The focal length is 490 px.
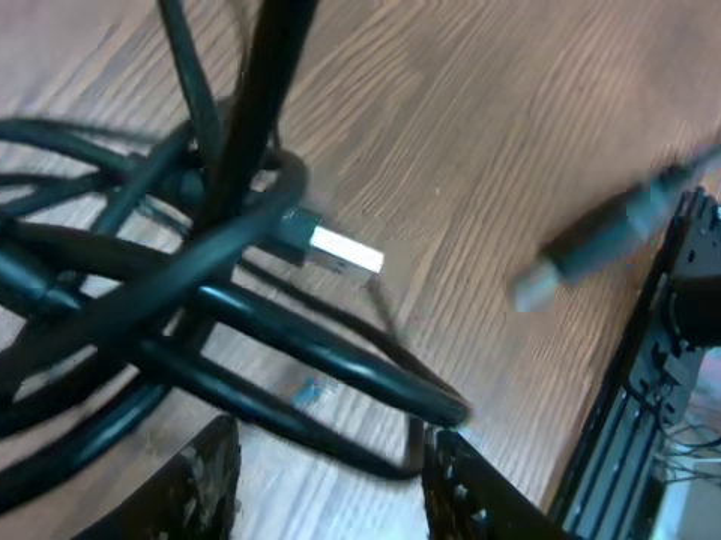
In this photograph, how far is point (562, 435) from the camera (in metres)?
0.416

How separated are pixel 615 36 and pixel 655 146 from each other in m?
0.129

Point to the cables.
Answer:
(181, 278)

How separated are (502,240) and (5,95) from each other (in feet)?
1.251

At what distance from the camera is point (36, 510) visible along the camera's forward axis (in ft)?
0.865

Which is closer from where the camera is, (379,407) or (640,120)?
(379,407)

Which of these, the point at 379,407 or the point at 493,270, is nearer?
the point at 379,407

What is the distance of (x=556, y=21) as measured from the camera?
51.1 cm

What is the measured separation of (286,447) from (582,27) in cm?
51.4

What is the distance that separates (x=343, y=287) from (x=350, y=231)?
1.71 inches

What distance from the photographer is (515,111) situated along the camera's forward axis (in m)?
0.464

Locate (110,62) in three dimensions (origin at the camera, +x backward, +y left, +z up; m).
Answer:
(-0.325, 0.171, 0.142)

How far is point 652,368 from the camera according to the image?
1.421 ft

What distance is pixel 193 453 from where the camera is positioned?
0.242ft

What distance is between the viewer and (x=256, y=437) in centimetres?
31.8

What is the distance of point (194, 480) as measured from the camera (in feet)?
0.218

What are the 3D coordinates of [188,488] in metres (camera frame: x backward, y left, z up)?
(-0.065, 0.023, -0.030)

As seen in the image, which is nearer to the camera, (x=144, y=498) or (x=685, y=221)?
(x=144, y=498)
